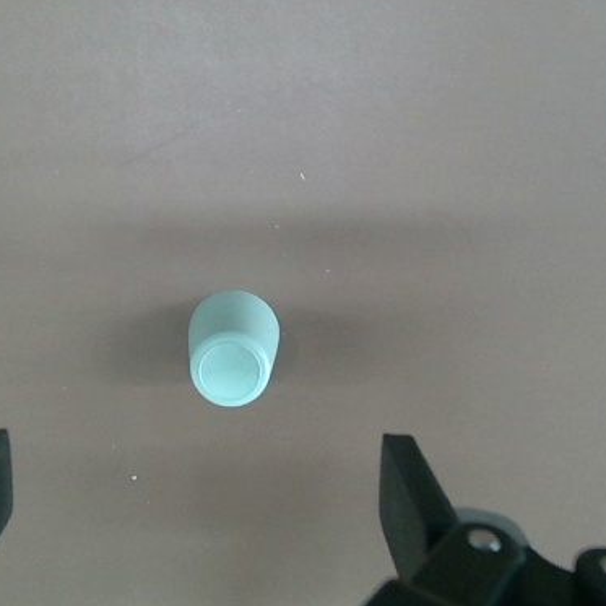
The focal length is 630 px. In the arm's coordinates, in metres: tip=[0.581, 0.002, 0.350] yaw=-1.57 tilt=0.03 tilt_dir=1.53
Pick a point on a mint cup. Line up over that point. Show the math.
Mint cup: at (236, 351)
Going straight down, the gripper lands at: (238, 243)
Gap right in the image ~ 0.000 m
Gap up in the image ~ -0.062 m
Image right, in the arm's axes = (cos(yaw), sin(yaw)) = (cos(-1.57), sin(-1.57)) = (0.001, -1.000)
Image up, in the arm's axes = (-sin(yaw), cos(yaw)) = (1.000, 0.001)
Move = gap right * image right + gap up * image up = 0.000 * (0.001, -1.000) + (-0.062) * (1.000, 0.001) = (-0.062, 0.000) m
Target = tip + move = (0.581, 0.002) + (-0.062, 0.000) = (0.519, 0.002) m
Distance to move = sqrt((-0.062)**2 + 0.000**2) = 0.062 m
Lined up before moving (within 0.02 m)? 0.062 >= 0.02, so no
